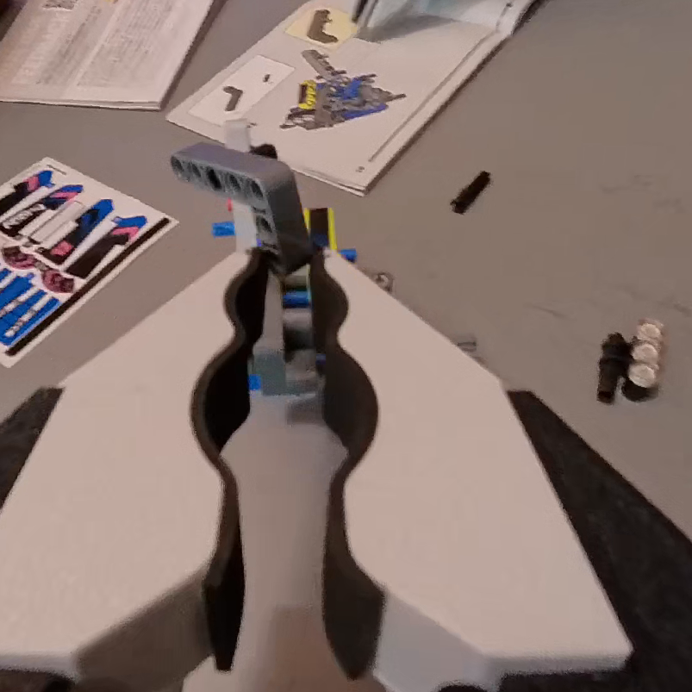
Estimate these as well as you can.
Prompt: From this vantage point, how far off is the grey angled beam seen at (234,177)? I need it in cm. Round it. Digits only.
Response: 14

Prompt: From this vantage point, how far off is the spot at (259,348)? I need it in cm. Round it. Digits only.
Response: 14

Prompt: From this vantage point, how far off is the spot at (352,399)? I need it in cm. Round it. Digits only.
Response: 10

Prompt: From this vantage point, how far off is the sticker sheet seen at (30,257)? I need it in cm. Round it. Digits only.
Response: 25

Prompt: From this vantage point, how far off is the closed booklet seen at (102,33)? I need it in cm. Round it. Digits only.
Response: 35

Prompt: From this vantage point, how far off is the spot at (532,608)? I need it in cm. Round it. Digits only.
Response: 7

